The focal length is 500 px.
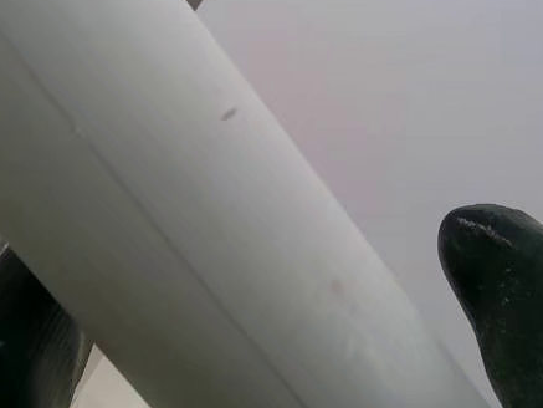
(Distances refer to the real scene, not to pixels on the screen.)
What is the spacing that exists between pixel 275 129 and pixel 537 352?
4.8 cm

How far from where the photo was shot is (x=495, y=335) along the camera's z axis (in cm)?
8.3

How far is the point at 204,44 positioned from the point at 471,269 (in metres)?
0.060

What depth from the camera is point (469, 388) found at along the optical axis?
7.4 cm

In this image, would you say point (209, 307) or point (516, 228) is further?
point (516, 228)

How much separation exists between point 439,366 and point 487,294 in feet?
0.073

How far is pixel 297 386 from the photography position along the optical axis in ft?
0.198

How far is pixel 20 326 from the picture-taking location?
0.202 feet

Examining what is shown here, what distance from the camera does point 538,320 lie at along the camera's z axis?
7.3cm

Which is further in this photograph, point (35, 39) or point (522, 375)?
point (522, 375)

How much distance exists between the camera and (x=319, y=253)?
61 millimetres

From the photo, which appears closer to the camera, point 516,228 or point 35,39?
point 35,39

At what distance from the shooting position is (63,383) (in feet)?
0.238

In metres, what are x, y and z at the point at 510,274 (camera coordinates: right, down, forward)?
(0.036, 0.011, 0.079)

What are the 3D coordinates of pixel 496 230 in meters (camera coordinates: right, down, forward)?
(0.037, 0.004, 0.085)

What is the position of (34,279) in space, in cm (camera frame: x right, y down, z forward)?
(-3.1, 1.0, 6.6)

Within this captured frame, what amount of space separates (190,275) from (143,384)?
0.020 meters

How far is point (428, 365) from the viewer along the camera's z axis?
0.220 feet

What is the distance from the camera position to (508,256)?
8.0 centimetres
